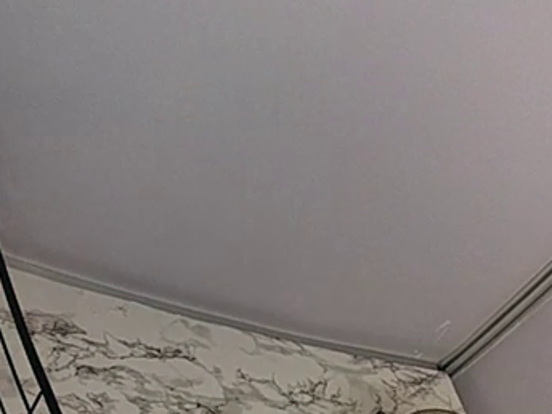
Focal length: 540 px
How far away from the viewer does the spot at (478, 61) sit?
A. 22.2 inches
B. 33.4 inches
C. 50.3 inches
A
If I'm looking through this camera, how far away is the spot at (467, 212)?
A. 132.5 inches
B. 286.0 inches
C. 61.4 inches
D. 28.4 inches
D
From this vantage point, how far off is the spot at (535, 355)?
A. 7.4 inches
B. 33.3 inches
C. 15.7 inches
B
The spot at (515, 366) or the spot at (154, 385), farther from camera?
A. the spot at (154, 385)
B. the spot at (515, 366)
B
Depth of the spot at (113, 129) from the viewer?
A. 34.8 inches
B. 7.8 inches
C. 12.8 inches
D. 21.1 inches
D
